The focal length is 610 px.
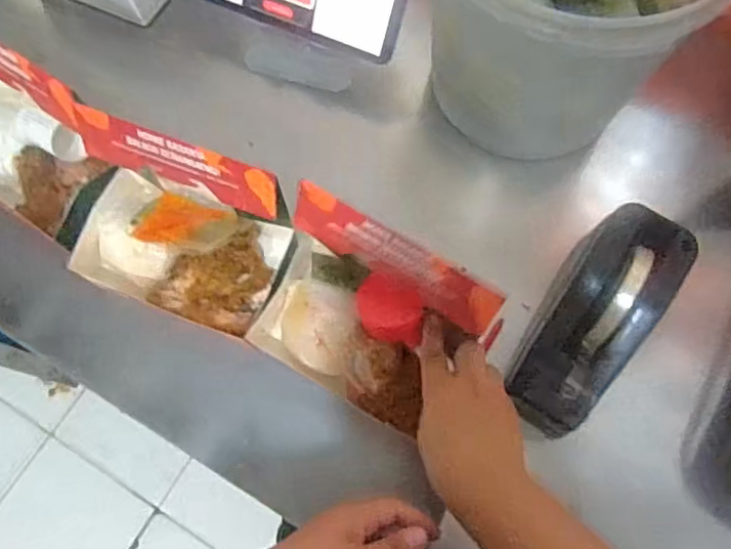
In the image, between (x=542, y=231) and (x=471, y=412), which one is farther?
(x=542, y=231)

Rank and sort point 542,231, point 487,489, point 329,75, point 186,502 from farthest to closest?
point 186,502 > point 542,231 > point 329,75 > point 487,489

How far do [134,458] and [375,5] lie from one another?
3.828 ft

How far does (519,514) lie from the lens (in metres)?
0.398

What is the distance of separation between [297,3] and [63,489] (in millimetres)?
1211

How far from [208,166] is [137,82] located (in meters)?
0.289

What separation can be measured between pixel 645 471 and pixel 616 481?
5.6cm

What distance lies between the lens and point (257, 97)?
648 millimetres

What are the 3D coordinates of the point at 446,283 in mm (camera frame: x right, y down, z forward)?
(59, 6, 444)

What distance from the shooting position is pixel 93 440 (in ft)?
4.545

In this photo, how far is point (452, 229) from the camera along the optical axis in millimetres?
901

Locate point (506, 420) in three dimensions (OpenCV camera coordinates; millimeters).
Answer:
(102, 106, 445)

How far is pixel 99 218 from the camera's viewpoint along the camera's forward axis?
585 millimetres

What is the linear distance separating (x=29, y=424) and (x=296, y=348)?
1.112 metres

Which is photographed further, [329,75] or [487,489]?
[329,75]

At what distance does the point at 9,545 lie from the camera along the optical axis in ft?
4.347

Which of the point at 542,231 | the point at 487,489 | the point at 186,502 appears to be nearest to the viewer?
the point at 487,489

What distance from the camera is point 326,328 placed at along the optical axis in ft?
1.751

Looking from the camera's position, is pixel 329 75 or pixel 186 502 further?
pixel 186 502

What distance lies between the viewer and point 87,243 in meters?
0.578

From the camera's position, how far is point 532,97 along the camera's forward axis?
1.812 feet

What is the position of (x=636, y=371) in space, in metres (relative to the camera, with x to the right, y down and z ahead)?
(0.471, 0.168, 1.068)

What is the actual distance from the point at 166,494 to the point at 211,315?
0.949m
